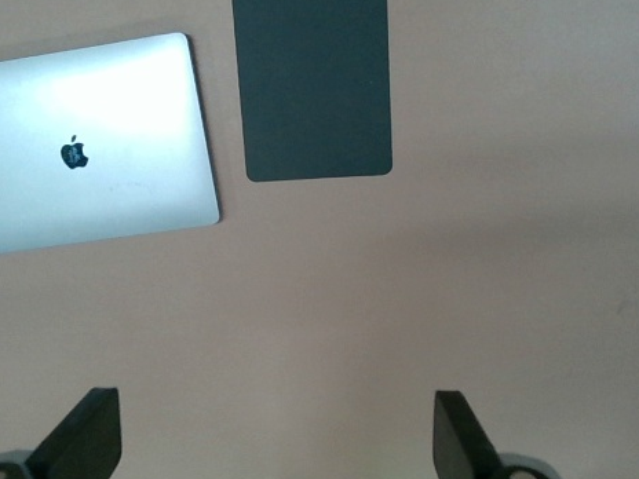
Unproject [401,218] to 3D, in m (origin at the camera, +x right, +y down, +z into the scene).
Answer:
(0.094, -0.025, 0.614)

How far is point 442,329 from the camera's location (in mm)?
649

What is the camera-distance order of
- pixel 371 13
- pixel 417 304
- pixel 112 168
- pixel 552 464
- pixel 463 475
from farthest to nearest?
pixel 552 464 → pixel 417 304 → pixel 112 168 → pixel 371 13 → pixel 463 475

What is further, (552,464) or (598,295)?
(552,464)

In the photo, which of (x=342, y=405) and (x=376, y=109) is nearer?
(x=376, y=109)

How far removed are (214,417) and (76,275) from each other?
0.808ft

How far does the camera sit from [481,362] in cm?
65.9

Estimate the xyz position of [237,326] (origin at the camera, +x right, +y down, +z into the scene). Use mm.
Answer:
(-100, 106, 652)

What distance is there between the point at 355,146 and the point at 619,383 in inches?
17.15

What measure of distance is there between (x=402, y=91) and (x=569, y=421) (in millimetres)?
459

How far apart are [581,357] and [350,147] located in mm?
379

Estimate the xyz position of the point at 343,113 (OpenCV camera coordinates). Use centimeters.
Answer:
(2.6, -13.9, 58.3)

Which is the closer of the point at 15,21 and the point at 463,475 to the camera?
the point at 463,475

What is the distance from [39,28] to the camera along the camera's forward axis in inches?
22.26

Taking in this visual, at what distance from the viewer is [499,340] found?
651 mm

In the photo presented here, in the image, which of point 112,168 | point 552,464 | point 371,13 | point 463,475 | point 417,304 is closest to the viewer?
point 463,475

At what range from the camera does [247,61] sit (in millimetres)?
570

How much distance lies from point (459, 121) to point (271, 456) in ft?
1.561

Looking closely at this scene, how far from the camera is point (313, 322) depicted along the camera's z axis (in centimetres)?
64.9

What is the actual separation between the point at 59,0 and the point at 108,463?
1.863 ft

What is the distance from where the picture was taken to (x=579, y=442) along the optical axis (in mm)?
685

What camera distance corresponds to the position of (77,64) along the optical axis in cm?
57.1

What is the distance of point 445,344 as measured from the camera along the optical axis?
654 mm
